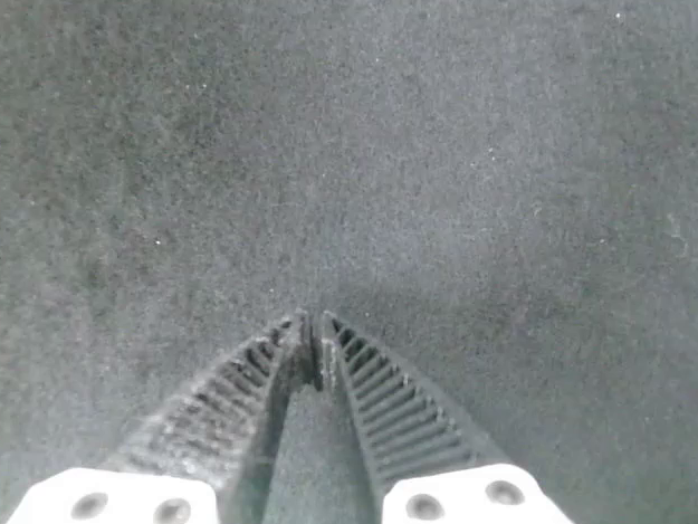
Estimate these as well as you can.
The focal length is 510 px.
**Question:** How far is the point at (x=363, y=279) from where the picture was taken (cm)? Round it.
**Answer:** 16 centimeters.

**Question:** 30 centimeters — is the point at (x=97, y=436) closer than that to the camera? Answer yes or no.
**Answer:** Yes.

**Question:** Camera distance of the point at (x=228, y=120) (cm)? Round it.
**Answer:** 16 centimeters.

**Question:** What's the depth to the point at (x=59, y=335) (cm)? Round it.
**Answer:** 15 centimeters.

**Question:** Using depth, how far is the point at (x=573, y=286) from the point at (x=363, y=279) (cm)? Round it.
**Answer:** 6 centimeters.

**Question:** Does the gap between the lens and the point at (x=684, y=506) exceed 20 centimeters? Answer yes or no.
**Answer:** No.

